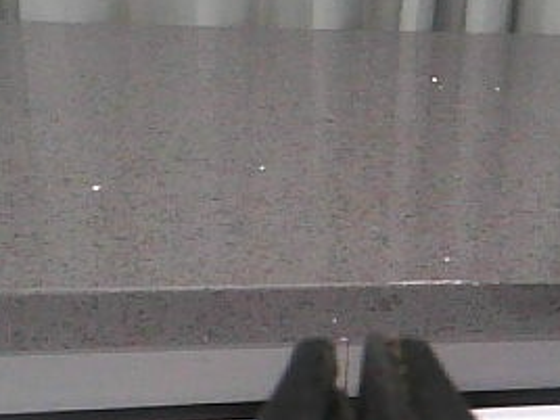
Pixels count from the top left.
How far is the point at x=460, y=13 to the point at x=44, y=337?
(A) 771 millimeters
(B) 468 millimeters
A
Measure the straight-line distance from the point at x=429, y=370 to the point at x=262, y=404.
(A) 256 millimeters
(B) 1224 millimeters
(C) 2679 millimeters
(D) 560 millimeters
D
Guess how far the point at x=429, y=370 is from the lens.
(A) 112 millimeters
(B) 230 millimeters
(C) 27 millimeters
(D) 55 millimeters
A
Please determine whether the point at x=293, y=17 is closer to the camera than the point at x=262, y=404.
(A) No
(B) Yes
A
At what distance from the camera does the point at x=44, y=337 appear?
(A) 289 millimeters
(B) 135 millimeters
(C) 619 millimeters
C
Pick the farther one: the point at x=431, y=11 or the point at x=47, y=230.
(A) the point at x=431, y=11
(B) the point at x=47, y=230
A
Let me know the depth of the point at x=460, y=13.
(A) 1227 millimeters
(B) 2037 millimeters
A
